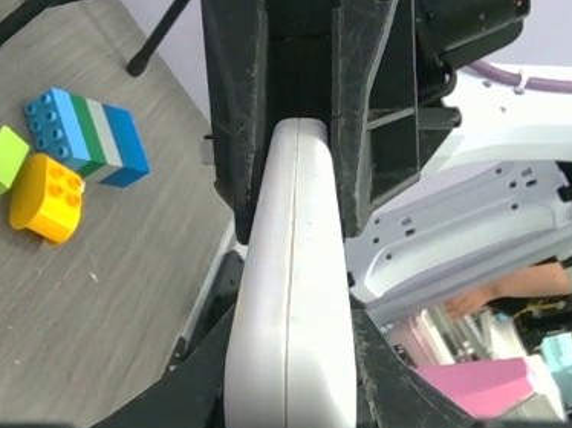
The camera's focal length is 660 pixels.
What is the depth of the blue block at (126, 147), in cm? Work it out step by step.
Actual size ≈ 7.0 cm
Edge pixels: (125, 186), (128, 112)
Size in pixels = √((128 - 125)² + (186 - 112)²) = 74 px
Distance = focal length · actual size / size in pixels = 660 · 7.0 / 74 = 62.4 cm
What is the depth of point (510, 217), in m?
0.535
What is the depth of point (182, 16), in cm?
78.6
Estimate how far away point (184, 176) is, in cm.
72.0
